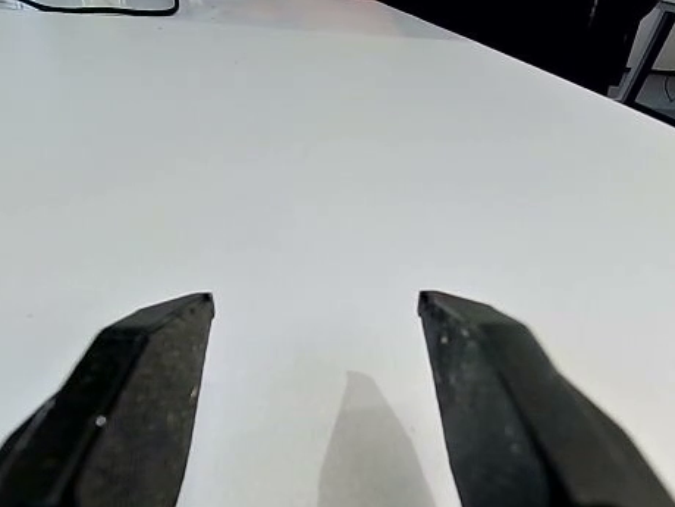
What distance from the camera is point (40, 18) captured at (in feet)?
1.107

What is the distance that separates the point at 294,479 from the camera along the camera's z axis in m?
0.088

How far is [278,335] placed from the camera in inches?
4.63

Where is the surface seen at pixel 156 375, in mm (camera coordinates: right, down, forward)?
(-30, 20, 71)

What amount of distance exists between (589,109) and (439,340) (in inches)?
12.75

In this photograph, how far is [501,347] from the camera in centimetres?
6.9

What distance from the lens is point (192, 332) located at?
0.090m

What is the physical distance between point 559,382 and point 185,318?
66mm

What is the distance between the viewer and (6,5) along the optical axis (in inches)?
14.02

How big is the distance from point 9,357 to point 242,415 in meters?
0.057

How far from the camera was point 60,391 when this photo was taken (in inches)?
2.38

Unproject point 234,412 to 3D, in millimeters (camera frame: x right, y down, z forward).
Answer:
(-24, 36, 99)

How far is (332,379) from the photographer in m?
0.109

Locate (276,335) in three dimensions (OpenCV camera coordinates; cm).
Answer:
(-1.6, 2.2, 11.7)

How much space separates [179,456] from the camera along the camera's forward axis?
0.083 m
